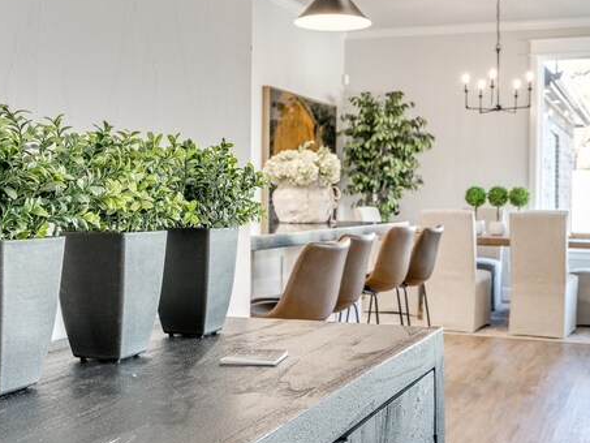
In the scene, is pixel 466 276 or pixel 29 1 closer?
pixel 29 1

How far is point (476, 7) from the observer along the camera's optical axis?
25.1 ft

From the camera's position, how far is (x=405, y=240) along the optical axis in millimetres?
4468

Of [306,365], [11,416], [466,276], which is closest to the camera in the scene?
[11,416]

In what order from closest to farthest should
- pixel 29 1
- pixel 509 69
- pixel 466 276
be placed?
pixel 29 1 < pixel 466 276 < pixel 509 69

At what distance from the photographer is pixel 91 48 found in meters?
1.51

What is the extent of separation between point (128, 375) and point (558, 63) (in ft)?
26.4

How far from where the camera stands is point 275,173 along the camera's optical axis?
408 centimetres

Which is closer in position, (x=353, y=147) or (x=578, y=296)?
(x=578, y=296)

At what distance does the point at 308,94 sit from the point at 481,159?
1930 mm

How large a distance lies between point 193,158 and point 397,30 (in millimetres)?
7696

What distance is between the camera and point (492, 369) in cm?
516

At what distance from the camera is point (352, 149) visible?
27.7 feet

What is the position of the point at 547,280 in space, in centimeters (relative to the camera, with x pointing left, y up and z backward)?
(-194, -46, -630)

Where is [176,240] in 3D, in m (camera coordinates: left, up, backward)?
(0.19, -0.03, -1.34)

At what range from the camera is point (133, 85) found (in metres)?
1.65

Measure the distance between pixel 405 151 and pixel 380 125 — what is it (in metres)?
0.36

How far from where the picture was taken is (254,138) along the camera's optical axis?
6953mm

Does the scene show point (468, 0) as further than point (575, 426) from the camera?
Yes

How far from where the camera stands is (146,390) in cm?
100

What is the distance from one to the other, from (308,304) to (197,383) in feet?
7.02

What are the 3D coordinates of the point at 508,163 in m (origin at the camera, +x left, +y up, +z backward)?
(-2.18, 0.59, -8.37)

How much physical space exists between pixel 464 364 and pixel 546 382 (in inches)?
25.2
